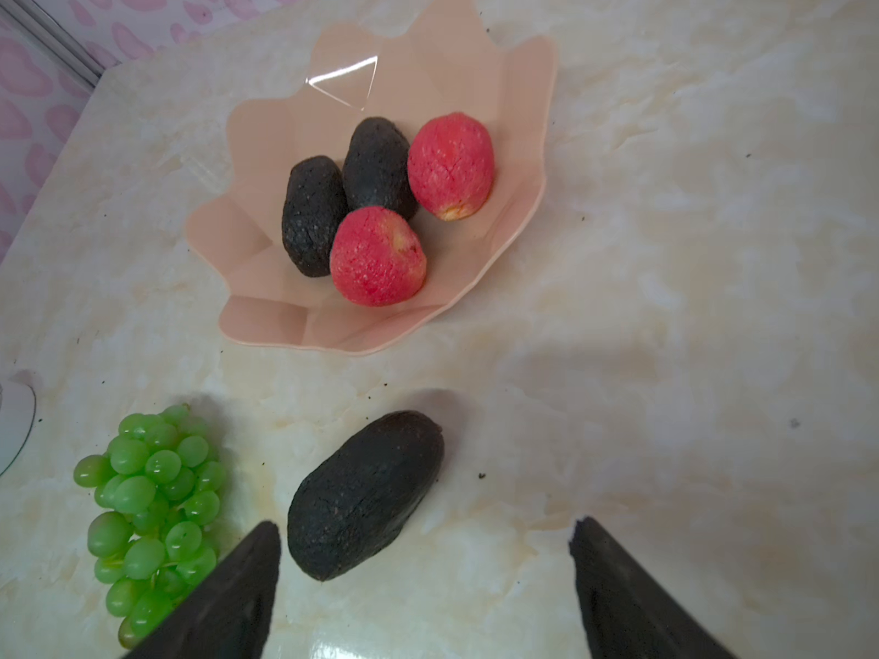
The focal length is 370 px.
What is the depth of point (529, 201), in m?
0.176
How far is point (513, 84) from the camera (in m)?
0.226
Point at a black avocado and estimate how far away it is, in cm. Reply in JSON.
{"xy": [377, 158], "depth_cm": 23.3}
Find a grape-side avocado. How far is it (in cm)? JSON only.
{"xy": [355, 502], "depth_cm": 17.5}
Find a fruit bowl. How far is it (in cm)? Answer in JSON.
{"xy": [410, 78], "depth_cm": 28.2}
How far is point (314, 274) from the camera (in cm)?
26.0
